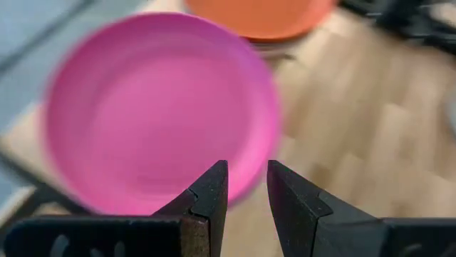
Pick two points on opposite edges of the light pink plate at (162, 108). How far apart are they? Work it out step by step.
Real size ~ 19.3 cm
Edge pixels: (45, 127), (276, 97)
Size in the image = sqrt((276 - 45)**2 + (127 - 97)**2) = 233 px
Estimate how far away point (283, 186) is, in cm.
8.3
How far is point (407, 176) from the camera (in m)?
0.387
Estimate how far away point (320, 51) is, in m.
0.489
